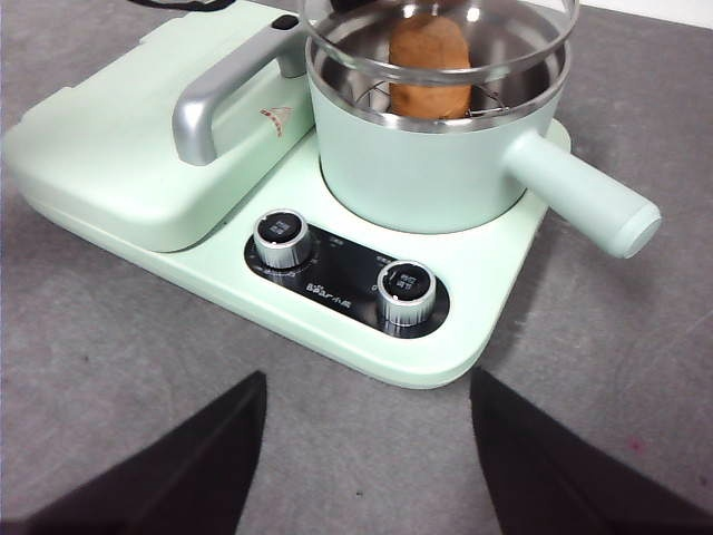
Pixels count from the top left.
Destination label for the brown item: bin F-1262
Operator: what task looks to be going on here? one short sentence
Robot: A robot gripper is working at a tabletop cooker with a brown food-like item in it.
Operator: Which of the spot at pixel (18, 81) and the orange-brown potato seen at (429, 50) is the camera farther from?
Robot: spot at pixel (18, 81)
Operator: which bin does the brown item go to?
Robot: bin F-1262
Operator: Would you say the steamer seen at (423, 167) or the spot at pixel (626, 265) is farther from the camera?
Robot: spot at pixel (626, 265)
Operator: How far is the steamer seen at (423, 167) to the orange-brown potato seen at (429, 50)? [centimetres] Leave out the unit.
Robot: 8.2
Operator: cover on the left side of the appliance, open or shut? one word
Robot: shut
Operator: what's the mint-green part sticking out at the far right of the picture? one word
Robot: handle
